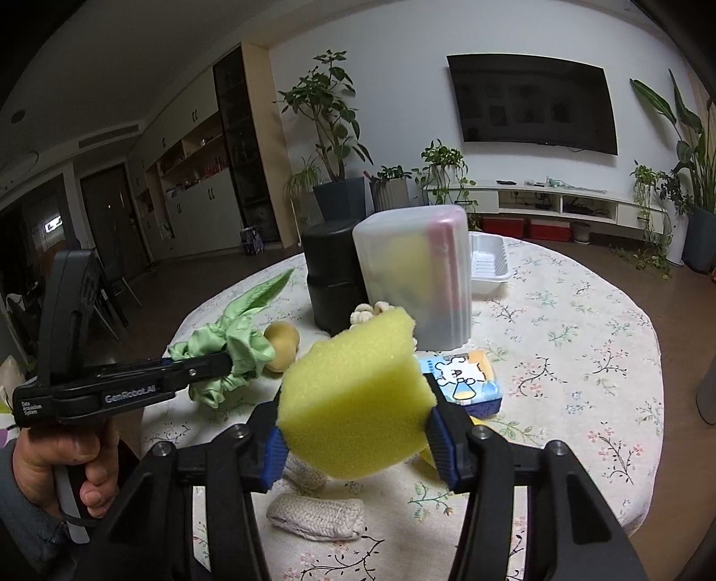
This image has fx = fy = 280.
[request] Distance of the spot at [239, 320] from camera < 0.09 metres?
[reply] No.
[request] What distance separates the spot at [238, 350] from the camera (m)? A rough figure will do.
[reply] Approx. 0.18 metres.
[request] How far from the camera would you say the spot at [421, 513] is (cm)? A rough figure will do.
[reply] Approx. 13 centimetres.
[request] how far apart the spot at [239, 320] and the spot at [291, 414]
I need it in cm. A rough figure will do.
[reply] Approx. 12 centimetres.
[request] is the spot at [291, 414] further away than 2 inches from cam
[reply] Yes.
